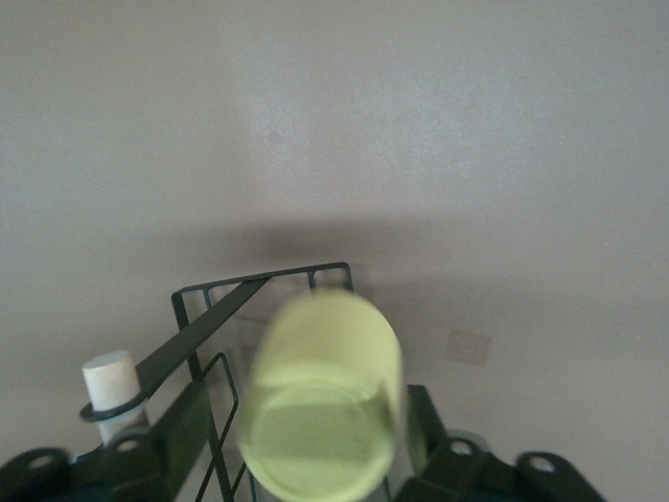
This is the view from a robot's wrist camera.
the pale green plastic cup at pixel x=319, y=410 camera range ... 145mm
